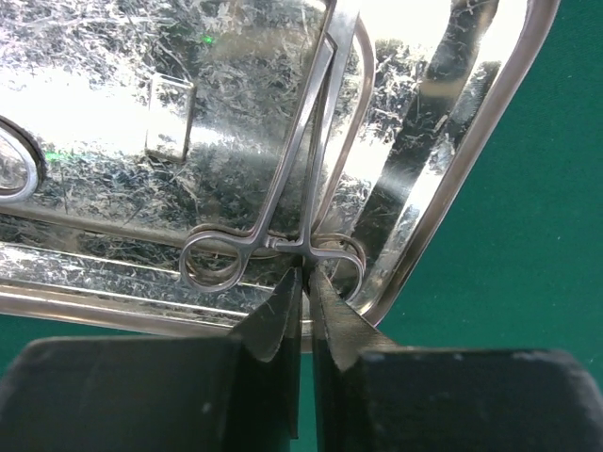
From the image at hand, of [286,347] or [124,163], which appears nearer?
[286,347]

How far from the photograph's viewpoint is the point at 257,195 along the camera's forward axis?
0.127 m

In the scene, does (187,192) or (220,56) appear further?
(187,192)

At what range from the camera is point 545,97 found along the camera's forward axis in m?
0.120

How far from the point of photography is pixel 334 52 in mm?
104

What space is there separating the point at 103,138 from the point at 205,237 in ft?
0.145

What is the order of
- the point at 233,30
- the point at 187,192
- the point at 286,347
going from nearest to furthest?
the point at 286,347, the point at 233,30, the point at 187,192

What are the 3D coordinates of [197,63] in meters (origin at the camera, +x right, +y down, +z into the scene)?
(-0.031, -0.047, 0.103)

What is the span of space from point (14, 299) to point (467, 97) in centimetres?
17.5

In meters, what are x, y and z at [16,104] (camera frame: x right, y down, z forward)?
(-0.083, -0.036, 0.103)

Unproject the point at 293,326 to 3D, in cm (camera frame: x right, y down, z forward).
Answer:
(-0.4, 2.4, 9.6)

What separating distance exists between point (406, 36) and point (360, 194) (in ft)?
0.167

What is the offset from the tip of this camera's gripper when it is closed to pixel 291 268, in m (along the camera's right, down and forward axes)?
(-0.005, -0.004, -0.008)

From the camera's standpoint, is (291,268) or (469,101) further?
(291,268)

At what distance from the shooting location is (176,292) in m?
0.146

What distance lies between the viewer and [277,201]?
12.6cm

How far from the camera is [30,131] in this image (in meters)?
0.108

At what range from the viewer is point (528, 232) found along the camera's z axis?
0.149 metres

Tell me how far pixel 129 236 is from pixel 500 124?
0.134 m

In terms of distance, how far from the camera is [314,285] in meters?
0.123

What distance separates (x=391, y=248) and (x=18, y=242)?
135 mm

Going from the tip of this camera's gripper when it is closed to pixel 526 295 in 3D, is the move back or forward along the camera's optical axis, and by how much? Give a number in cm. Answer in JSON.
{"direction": "forward", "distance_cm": 2.0}

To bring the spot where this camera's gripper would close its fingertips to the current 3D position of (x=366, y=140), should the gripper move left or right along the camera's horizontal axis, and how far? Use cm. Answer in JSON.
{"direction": "right", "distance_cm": 2.0}

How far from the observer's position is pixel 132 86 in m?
0.105

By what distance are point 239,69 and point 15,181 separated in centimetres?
8.0

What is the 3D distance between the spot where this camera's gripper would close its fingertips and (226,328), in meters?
0.041

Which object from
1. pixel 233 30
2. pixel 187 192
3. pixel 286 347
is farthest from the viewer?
pixel 187 192
